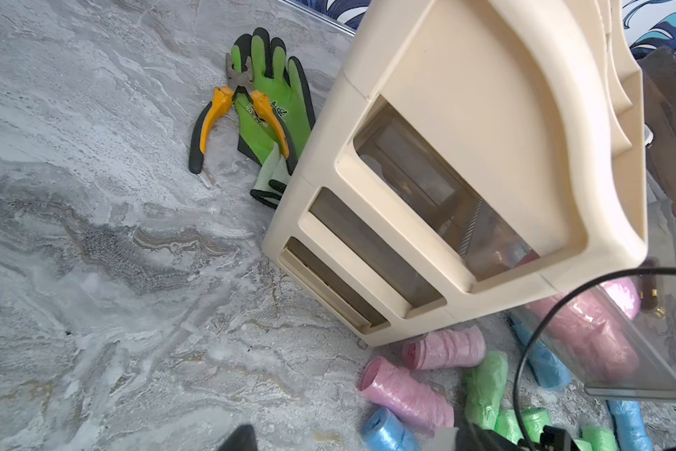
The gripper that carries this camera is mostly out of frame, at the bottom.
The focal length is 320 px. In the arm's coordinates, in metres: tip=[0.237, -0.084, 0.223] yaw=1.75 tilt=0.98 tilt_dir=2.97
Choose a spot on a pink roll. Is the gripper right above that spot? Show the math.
Pink roll: at (387, 386)
Where the gripper would land: (244, 426)
Gap right in the picture ≈ 0.125 m
Gap up in the picture ≈ 0.032 m
Picture right, in the arm's axes = (cos(yaw), sin(yaw)) = (cos(1.75), sin(1.75)) = (-0.178, 0.984)
Picture up, in the arm's axes = (-sin(yaw), cos(yaw)) = (-0.984, -0.178)
Move = gap right * picture right + gap up * picture up = 0.125 * (-0.178, 0.984) + 0.032 * (-0.984, -0.178) = (-0.054, 0.117) m
Goal = tip + move = (0.237, -0.084) + (-0.054, 0.117) = (0.183, 0.033) m
Distance to move = sqrt((-0.054)^2 + 0.117^2) = 0.129 m
Lined up (within 0.02 m)? 0.129 >= 0.02, so no
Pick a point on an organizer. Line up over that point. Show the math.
Organizer: at (475, 149)
Where the gripper would land: (244, 426)
Gap right in the picture ≈ 0.050 m
Gap up in the picture ≈ 0.111 m
Picture right, in the arm's axes = (cos(yaw), sin(yaw)) = (cos(1.75), sin(1.75)) = (-0.178, 0.984)
Picture up, in the arm's axes = (-sin(yaw), cos(yaw)) = (-0.984, -0.178)
Move = gap right * picture right + gap up * picture up = 0.050 * (-0.178, 0.984) + 0.111 * (-0.984, -0.178) = (-0.118, 0.029) m
Goal = tip + move = (0.237, -0.084) + (-0.118, 0.029) = (0.119, -0.055) m
Distance to move = sqrt((-0.118)^2 + 0.029^2) = 0.122 m
Lined up before moving (within 0.02 m)? 0.122 >= 0.02, so no
